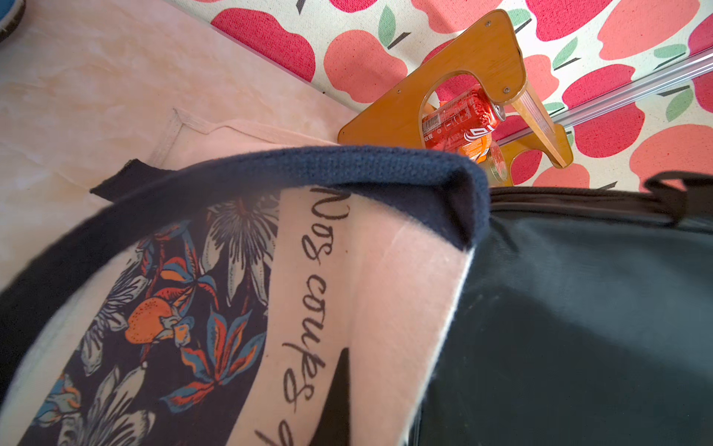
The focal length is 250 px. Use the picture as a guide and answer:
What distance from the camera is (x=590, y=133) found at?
0.663 m

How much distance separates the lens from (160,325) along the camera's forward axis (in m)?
0.219

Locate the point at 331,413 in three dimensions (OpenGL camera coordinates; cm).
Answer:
(-0.5, -4.7, -6.4)

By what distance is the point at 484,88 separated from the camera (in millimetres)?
304

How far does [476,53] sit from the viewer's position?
0.310m

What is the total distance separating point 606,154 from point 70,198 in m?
1.007

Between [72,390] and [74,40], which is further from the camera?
[74,40]

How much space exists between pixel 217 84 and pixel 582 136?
2.874 ft

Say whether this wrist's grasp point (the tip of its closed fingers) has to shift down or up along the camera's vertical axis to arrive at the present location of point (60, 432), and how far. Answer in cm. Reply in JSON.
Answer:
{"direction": "down", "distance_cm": 10.5}

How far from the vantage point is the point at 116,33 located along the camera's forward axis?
287 millimetres

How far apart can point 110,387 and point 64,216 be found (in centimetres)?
14.7

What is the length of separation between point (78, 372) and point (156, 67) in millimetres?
310

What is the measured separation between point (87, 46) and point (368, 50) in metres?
0.395

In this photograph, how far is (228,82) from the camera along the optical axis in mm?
368

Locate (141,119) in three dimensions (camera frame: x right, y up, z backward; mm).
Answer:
(-240, 107, -284)

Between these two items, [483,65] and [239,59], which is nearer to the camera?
[483,65]

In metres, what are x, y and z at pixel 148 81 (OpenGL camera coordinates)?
(-0.243, 0.153, -0.297)

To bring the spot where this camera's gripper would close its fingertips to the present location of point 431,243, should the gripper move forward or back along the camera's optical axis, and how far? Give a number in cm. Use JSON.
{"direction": "back", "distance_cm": 2.0}

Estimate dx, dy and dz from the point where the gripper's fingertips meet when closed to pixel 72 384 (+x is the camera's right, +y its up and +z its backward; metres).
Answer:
(-0.228, -0.076, -0.107)

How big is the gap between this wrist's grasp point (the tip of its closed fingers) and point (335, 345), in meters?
0.010

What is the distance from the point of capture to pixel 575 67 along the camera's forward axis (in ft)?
1.826

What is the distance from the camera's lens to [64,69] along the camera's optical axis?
9.82 inches

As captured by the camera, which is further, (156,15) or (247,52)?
(247,52)

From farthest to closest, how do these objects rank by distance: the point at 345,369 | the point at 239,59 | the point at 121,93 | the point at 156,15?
the point at 239,59
the point at 156,15
the point at 121,93
the point at 345,369

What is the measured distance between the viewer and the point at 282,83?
439mm

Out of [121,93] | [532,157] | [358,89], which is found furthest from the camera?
[532,157]

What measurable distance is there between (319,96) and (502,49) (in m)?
0.320
